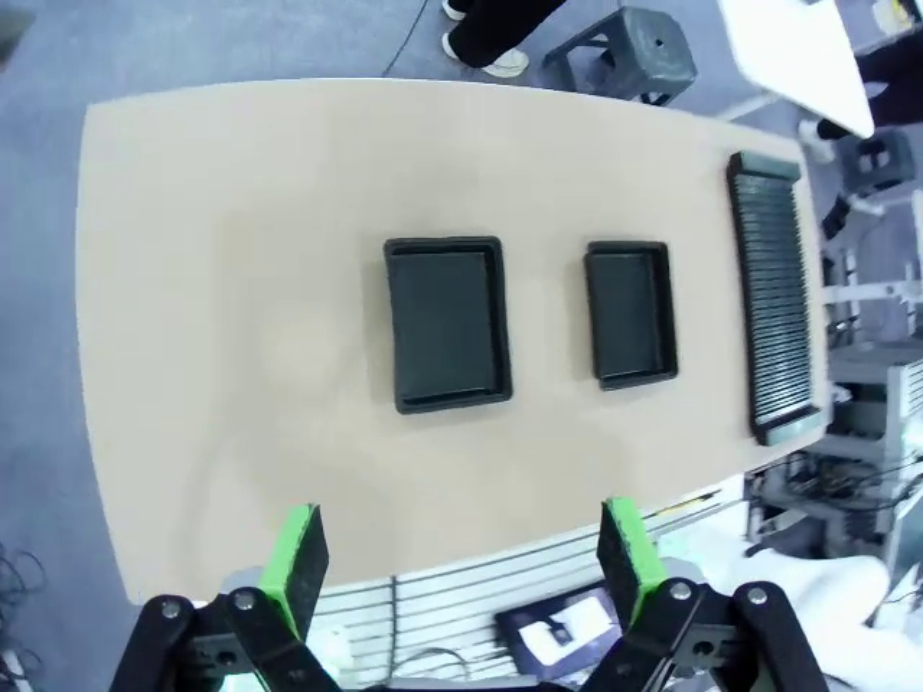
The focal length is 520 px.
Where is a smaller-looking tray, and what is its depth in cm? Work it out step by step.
Location: (629, 291)
Edge pixels: (625, 243), (637, 385)
Apparent span = √((637 − 625)² + (385 − 243)²) = 143 px
Physical span ≈ 18.9 cm
Depth = focal length × physical span ÷ apparent span = 520 × 18.9 ÷ 143 = 68.7 cm
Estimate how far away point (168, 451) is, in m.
0.50
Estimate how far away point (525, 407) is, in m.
0.64
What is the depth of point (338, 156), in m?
0.55
